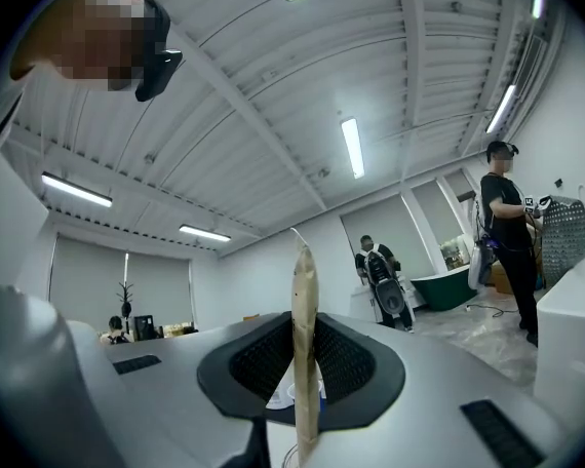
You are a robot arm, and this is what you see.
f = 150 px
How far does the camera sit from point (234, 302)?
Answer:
4372mm
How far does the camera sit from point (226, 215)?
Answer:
3266mm
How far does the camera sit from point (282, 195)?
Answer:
3069mm
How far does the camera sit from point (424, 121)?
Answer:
1685mm
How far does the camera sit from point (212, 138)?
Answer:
1641mm
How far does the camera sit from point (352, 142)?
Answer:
1690mm
